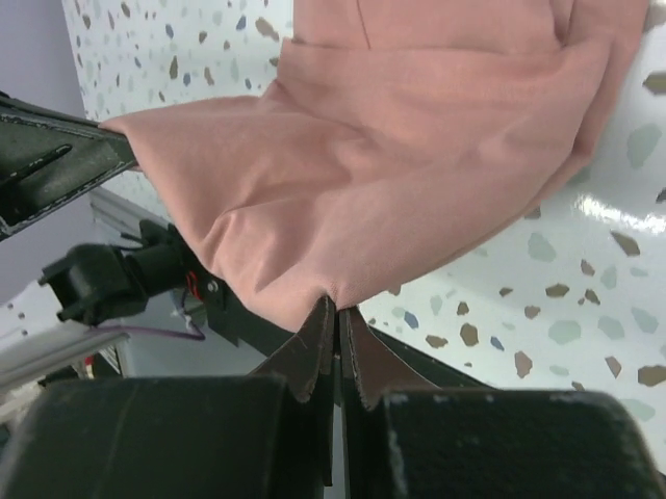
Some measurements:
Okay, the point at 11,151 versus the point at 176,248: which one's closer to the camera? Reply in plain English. Out of the point at 11,151 and the point at 176,248, closest to the camera is the point at 11,151.
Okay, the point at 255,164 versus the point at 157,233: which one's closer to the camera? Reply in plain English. Out of the point at 255,164 and the point at 157,233, closest to the camera is the point at 255,164.
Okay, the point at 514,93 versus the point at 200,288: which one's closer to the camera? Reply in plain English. Out of the point at 514,93 and the point at 200,288, closest to the camera is the point at 514,93.
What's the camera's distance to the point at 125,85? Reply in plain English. By my estimate, the point at 125,85 is 523 mm from the camera.
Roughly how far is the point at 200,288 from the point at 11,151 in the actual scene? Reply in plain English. The distance from the point at 200,288 to the point at 11,151 is 335 mm.
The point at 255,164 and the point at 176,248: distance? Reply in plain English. The point at 176,248 lies at a distance from the point at 255,164 of about 349 mm.
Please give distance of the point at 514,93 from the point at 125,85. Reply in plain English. Straight-line distance, the point at 514,93 to the point at 125,85: 500 mm.
